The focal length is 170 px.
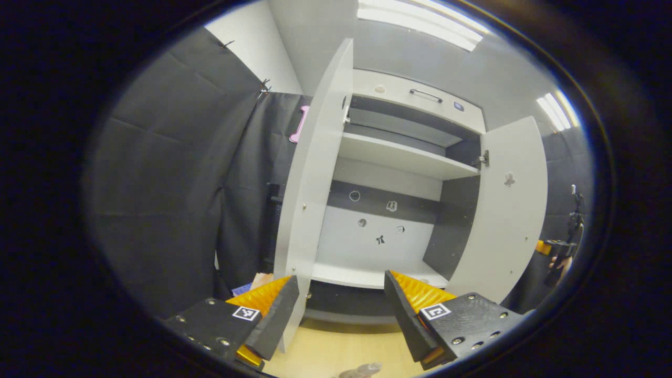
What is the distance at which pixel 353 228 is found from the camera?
689 mm

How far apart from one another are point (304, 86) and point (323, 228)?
271.7cm

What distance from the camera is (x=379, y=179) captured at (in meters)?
0.689

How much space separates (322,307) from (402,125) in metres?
0.869

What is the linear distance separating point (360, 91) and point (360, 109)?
10.7cm

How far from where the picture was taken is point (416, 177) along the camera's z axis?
0.686 metres

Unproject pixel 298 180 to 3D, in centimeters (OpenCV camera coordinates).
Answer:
(-3.5, -1.2, 15.7)

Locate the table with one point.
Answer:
(336, 349)

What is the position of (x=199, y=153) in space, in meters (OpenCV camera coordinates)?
(-0.685, -0.222, 0.617)

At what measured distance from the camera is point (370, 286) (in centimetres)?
42.2

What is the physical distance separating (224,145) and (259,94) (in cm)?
56.8

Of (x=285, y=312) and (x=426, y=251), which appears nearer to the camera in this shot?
(x=285, y=312)

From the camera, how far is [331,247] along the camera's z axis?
0.692m

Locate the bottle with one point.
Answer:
(361, 370)

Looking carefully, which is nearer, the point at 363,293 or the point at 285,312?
the point at 285,312

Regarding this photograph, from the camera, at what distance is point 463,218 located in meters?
0.461

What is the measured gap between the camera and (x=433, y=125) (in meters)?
0.506

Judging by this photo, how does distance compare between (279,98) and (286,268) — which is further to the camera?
(279,98)

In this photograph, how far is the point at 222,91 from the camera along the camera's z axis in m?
0.642
